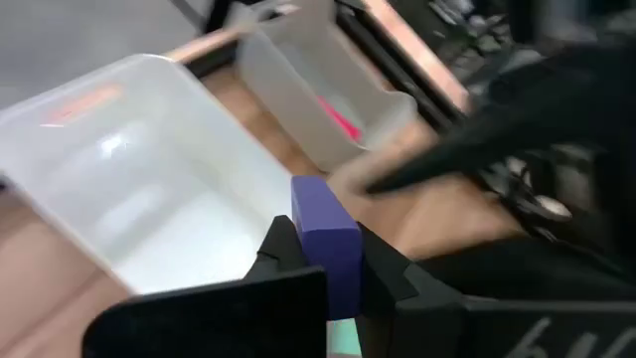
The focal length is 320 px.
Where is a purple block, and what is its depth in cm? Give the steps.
Position in the image: (330, 234)
Opposite edges: (304, 253), (361, 234)
Apparent size = √((361 − 304)² + (253 − 234)²) = 60 px
Physical size ≈ 1.4 cm
Distance = focal length × physical size / apparent size = 320 × 1.4 / 60 = 7.5 cm
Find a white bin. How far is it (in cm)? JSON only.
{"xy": [274, 70], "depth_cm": 34.5}
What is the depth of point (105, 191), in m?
0.273
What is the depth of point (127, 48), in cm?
128.0
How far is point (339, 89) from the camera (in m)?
0.462
